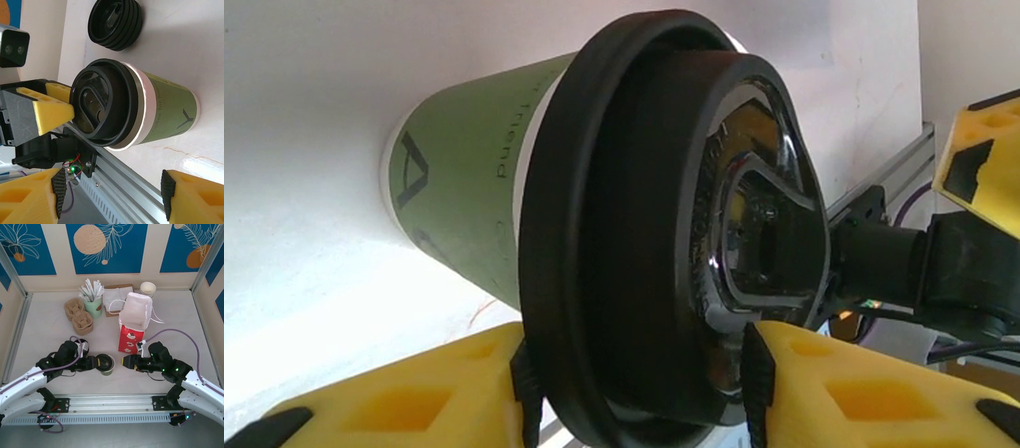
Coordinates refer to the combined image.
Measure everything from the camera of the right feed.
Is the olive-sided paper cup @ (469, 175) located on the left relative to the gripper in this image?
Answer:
Yes
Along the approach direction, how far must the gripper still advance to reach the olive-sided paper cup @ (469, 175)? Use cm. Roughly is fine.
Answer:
4cm
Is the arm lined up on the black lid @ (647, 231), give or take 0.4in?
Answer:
No
